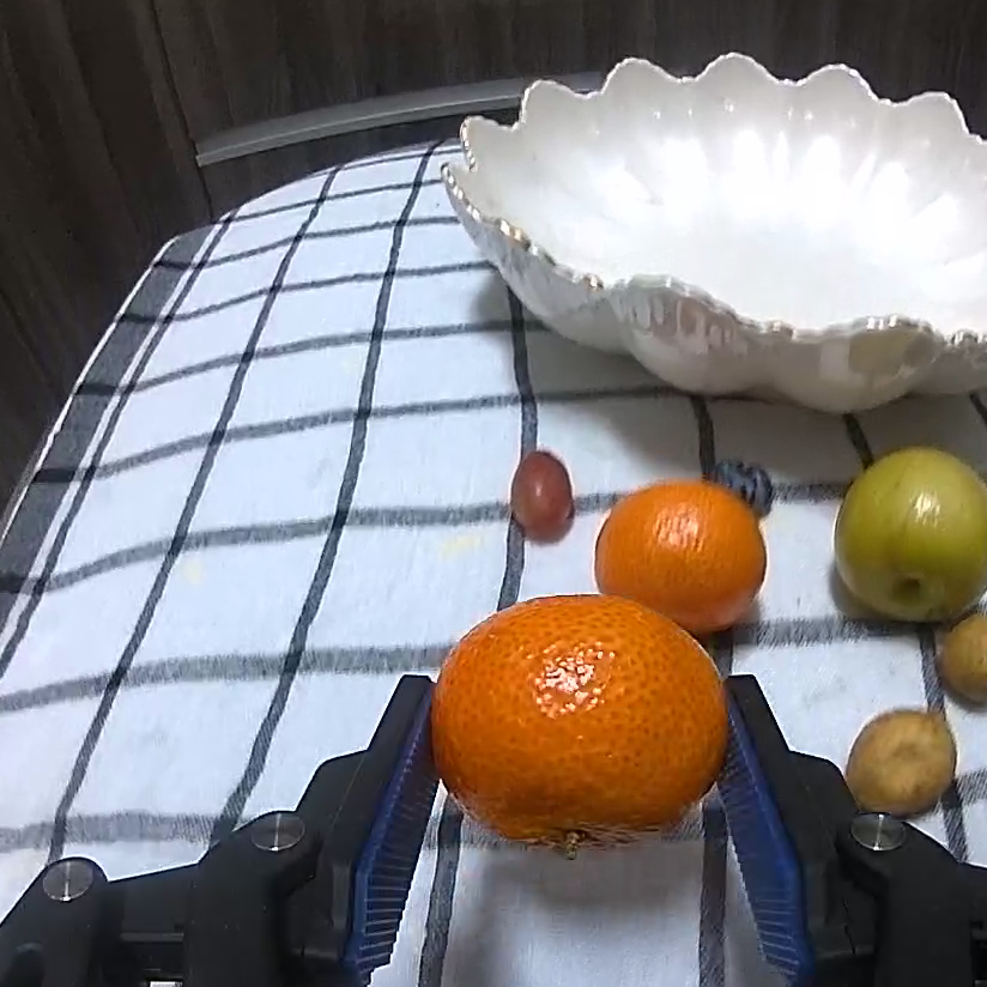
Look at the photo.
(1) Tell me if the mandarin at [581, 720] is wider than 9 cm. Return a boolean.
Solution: False
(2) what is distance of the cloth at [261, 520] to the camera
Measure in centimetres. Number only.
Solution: 23.4
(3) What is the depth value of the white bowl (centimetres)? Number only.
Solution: 32.7
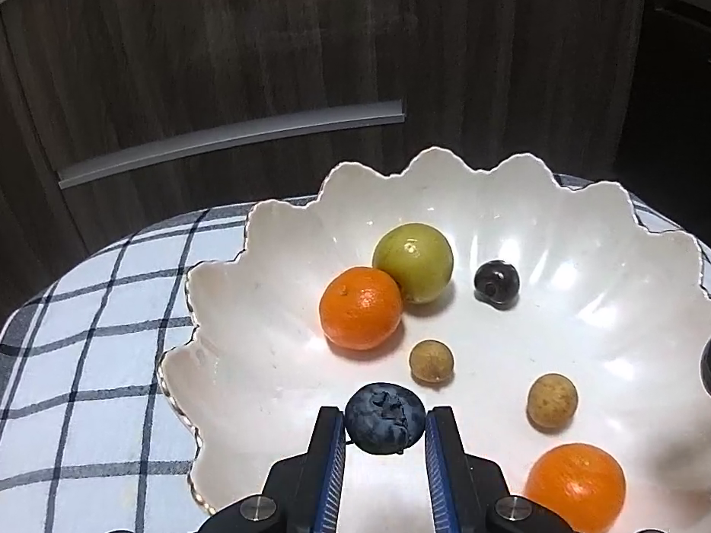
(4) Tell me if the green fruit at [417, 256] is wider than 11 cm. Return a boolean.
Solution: False
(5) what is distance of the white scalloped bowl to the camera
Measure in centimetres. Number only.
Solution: 25.6
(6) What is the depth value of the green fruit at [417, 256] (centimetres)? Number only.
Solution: 25.8
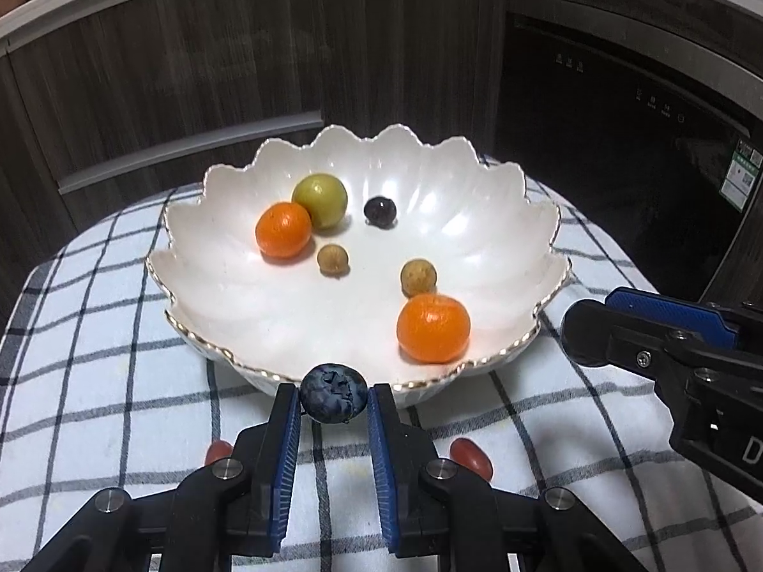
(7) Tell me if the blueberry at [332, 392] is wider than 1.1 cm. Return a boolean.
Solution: True
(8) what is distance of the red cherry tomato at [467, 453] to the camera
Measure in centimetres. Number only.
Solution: 18.5
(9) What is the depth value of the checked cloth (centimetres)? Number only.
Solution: 23.5
